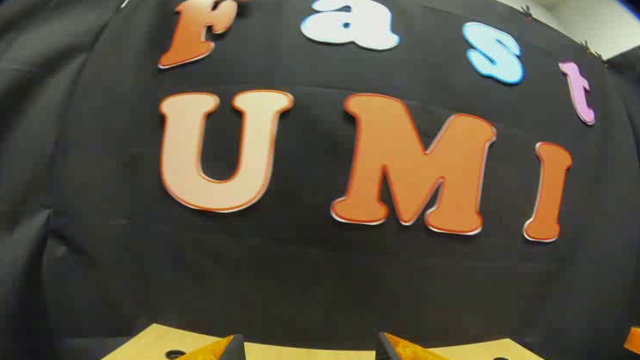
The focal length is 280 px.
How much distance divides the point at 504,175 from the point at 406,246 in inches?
13.55

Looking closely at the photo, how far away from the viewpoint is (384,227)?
1.999ft

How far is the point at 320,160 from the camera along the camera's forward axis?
2.009 feet

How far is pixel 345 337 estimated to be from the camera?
60.9cm

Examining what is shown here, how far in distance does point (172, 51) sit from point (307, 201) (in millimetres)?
625

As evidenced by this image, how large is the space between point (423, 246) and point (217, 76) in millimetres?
691

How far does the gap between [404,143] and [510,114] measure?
14.04 inches

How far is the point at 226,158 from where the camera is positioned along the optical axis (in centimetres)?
61.5

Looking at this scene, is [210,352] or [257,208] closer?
[210,352]

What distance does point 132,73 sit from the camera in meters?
0.629

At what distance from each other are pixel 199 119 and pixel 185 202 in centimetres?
23.2

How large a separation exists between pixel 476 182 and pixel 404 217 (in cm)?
21.6

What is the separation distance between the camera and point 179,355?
1.580 ft

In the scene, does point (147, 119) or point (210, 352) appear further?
point (147, 119)

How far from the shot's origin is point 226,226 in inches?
24.16

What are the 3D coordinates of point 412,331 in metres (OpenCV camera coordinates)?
(0.254, 0.443, 0.598)

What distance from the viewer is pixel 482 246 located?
60.1 centimetres

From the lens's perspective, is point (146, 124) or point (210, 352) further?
point (146, 124)

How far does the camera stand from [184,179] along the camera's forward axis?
2.002 ft

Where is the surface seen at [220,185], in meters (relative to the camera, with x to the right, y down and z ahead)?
(-0.228, 0.010, 0.609)

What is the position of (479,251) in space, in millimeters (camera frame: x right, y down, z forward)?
(409, 189, 600)
